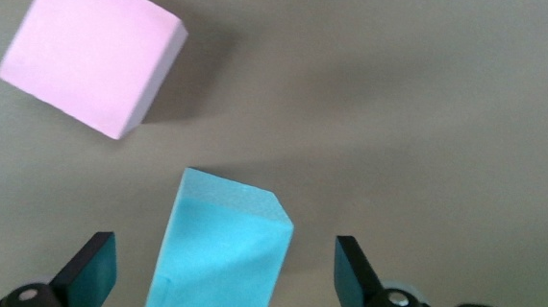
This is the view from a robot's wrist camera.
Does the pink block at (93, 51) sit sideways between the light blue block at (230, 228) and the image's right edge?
no
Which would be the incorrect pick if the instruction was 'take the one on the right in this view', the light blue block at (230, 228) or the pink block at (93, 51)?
the pink block
